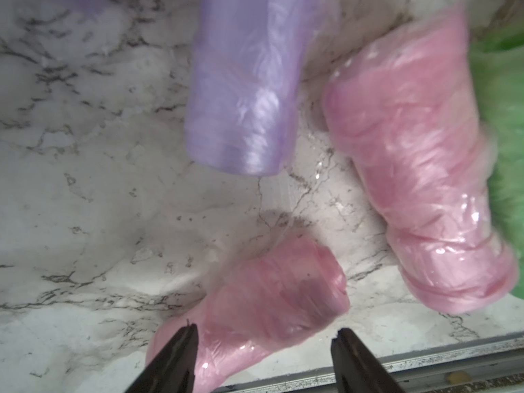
Is the pink roll at pixel x=399, y=102 lost if only the left half of the frame is kept?
Yes
Suppose the left side of the image were blacked out. Would the pink roll at pixel x=399, y=102 be hidden?
No
